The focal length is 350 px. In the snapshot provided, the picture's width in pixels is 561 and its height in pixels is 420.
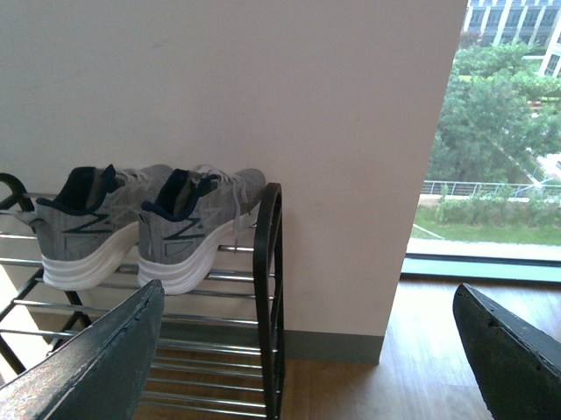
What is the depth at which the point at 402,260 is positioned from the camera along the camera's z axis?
2.192ft

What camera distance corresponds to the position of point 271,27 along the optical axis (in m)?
0.472

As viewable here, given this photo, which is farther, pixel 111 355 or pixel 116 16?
pixel 116 16

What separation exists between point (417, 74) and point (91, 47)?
47.6 centimetres

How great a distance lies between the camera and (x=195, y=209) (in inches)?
16.06

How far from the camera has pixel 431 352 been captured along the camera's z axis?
0.955 metres

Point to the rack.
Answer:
[267,289]

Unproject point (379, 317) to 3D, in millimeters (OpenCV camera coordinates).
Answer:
(216, 227, 767)

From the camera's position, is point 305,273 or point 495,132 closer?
point 305,273

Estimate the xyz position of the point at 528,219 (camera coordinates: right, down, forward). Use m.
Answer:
(0.767, 0.016, 1.073)

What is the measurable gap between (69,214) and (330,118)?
373 millimetres

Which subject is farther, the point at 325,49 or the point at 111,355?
the point at 325,49

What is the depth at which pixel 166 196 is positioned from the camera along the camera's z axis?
1.401 ft

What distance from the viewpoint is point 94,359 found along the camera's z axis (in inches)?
2.67

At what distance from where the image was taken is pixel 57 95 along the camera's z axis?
1.819ft

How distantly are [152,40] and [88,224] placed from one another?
0.921ft

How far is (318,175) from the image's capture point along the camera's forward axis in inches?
22.90

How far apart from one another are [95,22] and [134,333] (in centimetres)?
55.7
